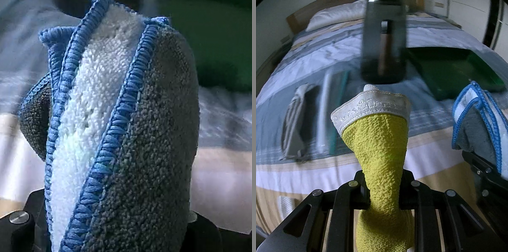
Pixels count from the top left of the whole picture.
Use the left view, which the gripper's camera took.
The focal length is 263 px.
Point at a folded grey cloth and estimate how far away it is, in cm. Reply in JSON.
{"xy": [132, 151], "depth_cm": 6.8}
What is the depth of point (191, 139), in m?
0.079
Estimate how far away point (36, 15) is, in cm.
33.3
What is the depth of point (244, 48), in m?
0.291
